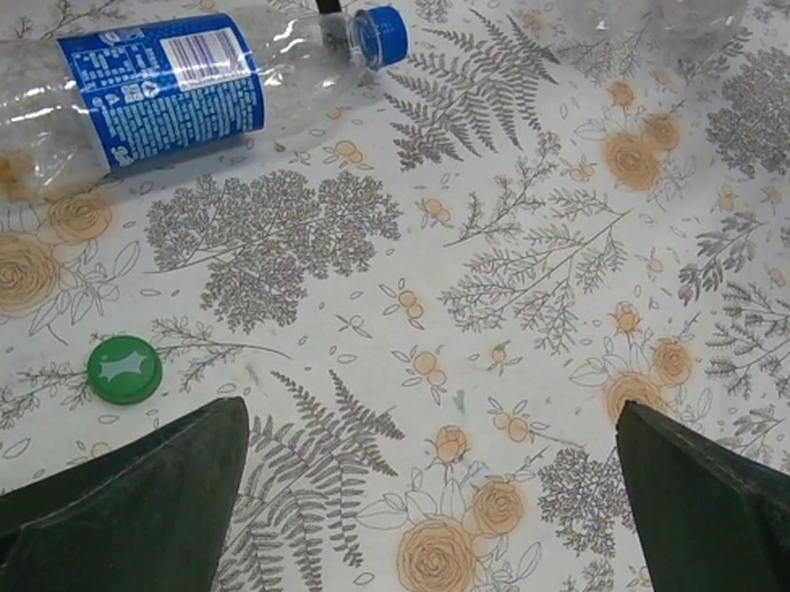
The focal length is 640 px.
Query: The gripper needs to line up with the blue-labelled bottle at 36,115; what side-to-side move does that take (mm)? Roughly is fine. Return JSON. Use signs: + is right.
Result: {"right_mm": -171}
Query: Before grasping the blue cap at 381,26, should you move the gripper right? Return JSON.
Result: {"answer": false}
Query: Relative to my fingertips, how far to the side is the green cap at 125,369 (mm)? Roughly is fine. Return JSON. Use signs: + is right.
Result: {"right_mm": -136}
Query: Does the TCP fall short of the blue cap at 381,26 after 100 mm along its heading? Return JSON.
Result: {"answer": true}
